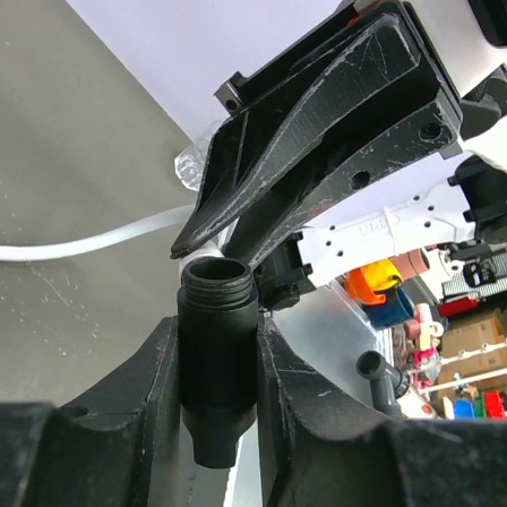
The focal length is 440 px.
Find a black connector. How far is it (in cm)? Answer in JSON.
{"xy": [217, 297], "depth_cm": 11.9}
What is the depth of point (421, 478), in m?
0.032
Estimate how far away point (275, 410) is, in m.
0.085
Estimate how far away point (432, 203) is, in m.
0.493
